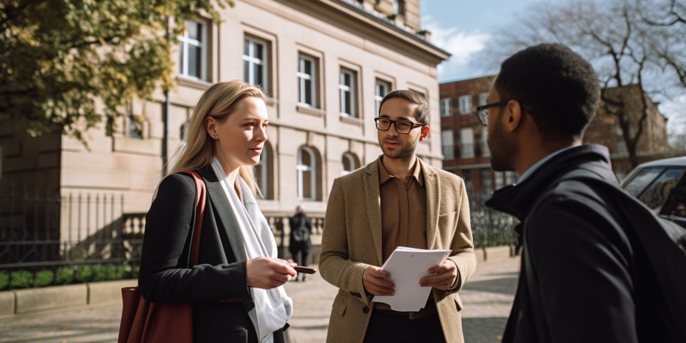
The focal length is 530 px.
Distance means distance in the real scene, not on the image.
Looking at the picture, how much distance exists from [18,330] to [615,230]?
27.0 feet

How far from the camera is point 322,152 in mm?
21891

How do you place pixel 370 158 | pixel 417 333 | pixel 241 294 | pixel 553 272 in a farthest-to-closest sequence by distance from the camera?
pixel 370 158 → pixel 417 333 → pixel 241 294 → pixel 553 272

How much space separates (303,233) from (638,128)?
71.4 feet

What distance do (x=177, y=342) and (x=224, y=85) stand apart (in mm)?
1104

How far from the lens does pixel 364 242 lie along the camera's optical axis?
2.77m

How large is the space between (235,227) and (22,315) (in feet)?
26.3

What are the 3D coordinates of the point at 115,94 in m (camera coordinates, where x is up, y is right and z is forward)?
(1.38, -4.06, 9.48)

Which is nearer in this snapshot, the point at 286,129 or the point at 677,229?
the point at 677,229

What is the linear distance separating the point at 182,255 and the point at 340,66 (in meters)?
22.0

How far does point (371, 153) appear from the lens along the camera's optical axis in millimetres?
24328

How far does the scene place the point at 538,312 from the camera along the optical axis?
1.28 meters

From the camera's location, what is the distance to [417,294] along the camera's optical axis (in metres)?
2.47

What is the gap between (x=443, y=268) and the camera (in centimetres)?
245

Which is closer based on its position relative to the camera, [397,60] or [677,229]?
[677,229]

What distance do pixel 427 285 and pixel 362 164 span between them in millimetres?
21867

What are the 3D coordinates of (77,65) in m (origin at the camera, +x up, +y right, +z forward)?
(1.77, -4.43, 8.88)

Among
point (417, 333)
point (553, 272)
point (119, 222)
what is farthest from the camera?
point (119, 222)

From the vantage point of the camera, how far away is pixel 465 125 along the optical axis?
187 feet

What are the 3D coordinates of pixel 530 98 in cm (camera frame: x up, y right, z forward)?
(20, 53, 150)

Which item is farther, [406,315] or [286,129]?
[286,129]

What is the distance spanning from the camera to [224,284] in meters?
1.95

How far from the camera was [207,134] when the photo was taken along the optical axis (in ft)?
7.78
